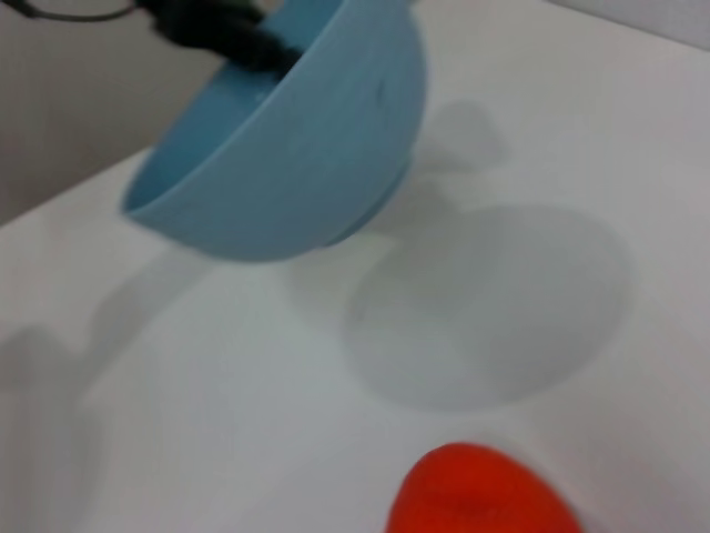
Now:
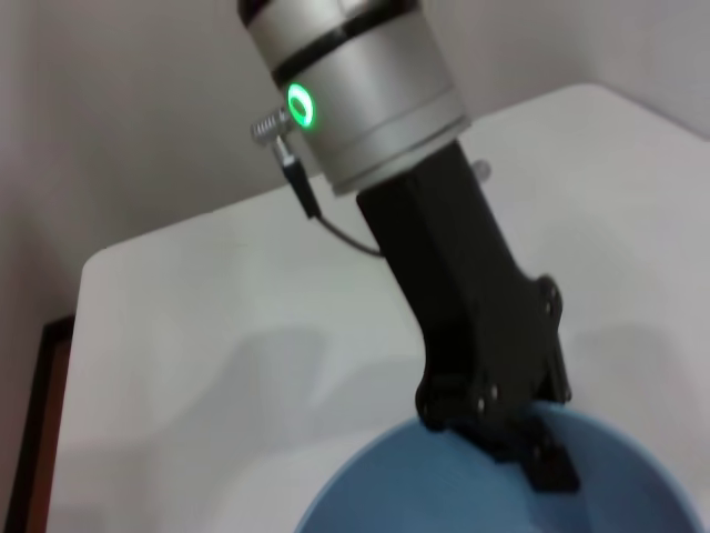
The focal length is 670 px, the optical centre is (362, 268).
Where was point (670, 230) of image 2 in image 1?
[548, 97]
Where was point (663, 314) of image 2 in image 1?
[544, 182]
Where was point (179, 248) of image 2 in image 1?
[52, 216]
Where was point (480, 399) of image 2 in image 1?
moved
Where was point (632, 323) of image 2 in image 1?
[514, 197]
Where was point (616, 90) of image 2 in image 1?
out of view
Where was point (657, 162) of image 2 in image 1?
[532, 33]
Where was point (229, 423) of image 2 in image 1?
[110, 384]
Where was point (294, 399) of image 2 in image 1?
[178, 345]
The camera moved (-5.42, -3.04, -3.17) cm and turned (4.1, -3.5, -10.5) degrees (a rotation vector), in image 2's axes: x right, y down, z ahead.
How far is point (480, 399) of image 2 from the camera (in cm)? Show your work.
Same point in image 1: it moved, so can't triangulate
Depth by eye ≈ 27.4 cm
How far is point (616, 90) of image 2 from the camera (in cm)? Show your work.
Same point in image 1: out of view, so can't triangulate
Depth by eye ≈ 71.2 cm
